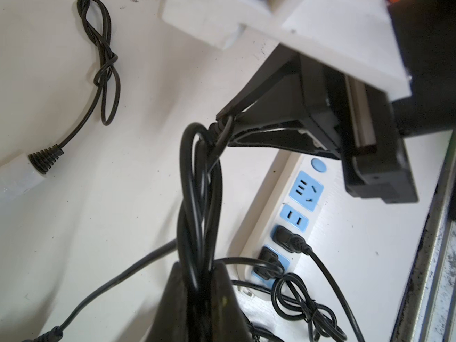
the free blue sockets depth - 27.1 cm
true width of one of the free blue sockets - 3.4 cm
